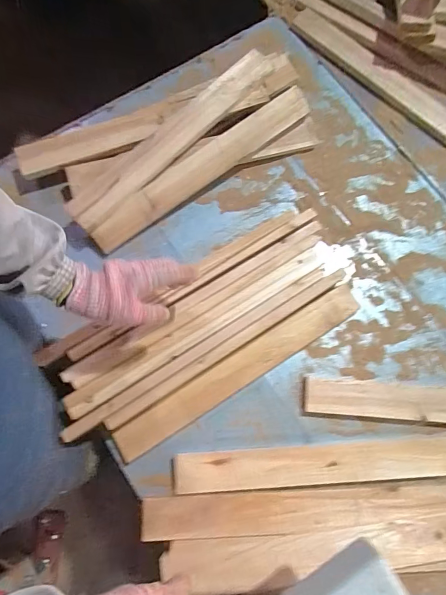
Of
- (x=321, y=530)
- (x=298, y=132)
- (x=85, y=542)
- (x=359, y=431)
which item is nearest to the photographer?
(x=321, y=530)

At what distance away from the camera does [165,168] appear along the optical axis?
27.22 inches

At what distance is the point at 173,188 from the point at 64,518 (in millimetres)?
1208

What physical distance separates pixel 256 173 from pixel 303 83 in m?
0.209

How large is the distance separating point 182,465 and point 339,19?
942 millimetres

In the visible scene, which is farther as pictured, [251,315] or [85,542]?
[85,542]

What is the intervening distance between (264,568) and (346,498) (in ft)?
0.544

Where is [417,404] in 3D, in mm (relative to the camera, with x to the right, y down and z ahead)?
(332, 182, 628)

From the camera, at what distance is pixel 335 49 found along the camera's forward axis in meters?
0.766

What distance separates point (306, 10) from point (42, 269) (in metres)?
0.785

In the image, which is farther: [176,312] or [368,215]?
[368,215]

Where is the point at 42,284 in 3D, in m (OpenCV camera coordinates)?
(-0.214, -0.016, 0.437)

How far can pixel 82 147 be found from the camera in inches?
27.75

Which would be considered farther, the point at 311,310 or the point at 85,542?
the point at 85,542

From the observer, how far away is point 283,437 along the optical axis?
63.5 centimetres

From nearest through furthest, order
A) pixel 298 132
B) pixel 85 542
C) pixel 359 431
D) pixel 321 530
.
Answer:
pixel 321 530
pixel 359 431
pixel 298 132
pixel 85 542

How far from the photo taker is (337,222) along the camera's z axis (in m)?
0.723

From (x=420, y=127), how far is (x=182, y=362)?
681 mm

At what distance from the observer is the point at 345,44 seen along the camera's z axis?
773mm

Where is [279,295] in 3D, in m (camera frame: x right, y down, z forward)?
(0.097, -0.004, 0.630)

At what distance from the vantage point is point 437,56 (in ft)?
2.387

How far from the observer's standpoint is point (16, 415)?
43.4 cm

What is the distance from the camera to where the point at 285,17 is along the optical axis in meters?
0.804
